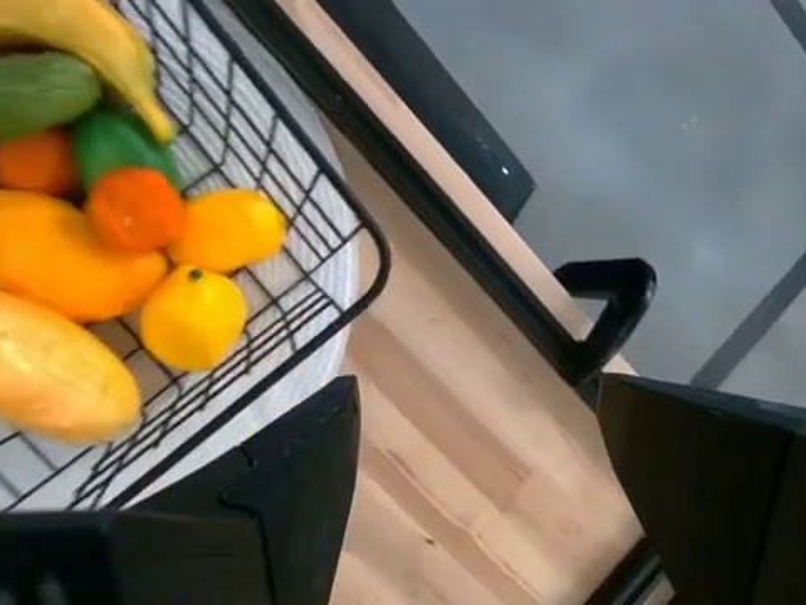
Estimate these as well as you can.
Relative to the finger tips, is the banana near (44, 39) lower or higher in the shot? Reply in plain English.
The banana near (44, 39) is higher in the shot.
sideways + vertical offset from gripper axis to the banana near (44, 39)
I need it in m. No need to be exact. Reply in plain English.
To center the banana near (44, 39) on the tool axis, the gripper moves 0.20 metres to the left and 0.08 metres up.
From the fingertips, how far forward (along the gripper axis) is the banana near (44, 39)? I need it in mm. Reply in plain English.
The approach-axis offset between the TCP and the banana near (44, 39) is 196 millimetres.
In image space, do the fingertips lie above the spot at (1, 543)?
Yes.
